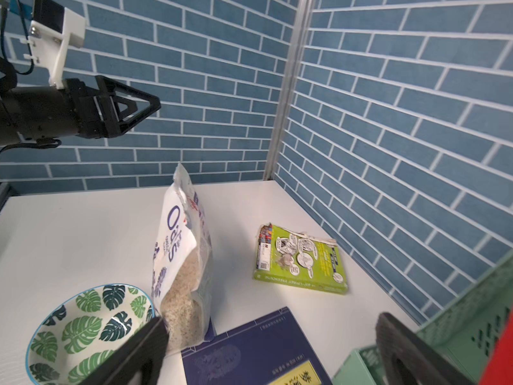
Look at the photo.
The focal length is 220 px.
- If your eyes travel up the frame, which of the green picture-covered book at pixel (298, 260) or the dark blue book at pixel (263, 353) is the final one they meet?
[A] the dark blue book
[B] the green picture-covered book
- B
- A curtain is lowered over the photo from its top edge. Which of the green picture-covered book at pixel (298, 260) or the dark blue book at pixel (263, 353) gets covered first?
[A] the green picture-covered book
[B] the dark blue book
- A
- Would the centre of the photo get closer to the leaf-patterned breakfast bowl at pixel (90, 325) if the leaf-patterned breakfast bowl at pixel (90, 325) were nudged slightly leftward?
[A] yes
[B] no
- B
